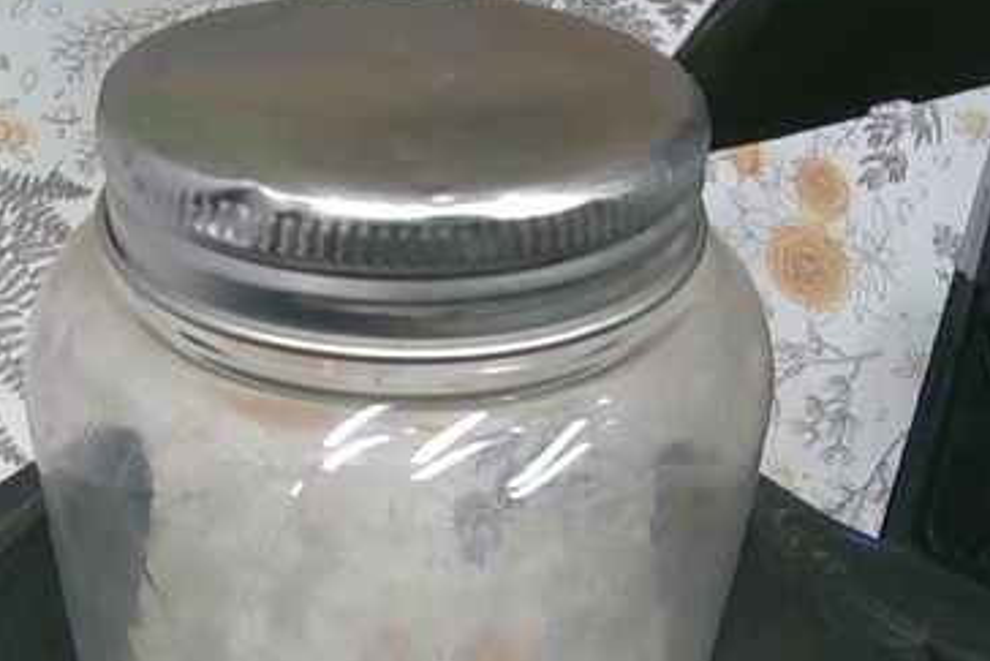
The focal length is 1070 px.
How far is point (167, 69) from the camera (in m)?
0.091
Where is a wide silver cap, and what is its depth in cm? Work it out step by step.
Location: (382, 164)
Edge pixels: (107, 167), (703, 167)
Apparent size = 703 − 107 = 596 px
Actual size ≈ 4.6 cm
Depth = focal length × actual size / apparent size = 1070 × 4.6 / 596 = 8.3 cm
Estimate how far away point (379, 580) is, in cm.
7.9
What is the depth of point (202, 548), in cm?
8.2
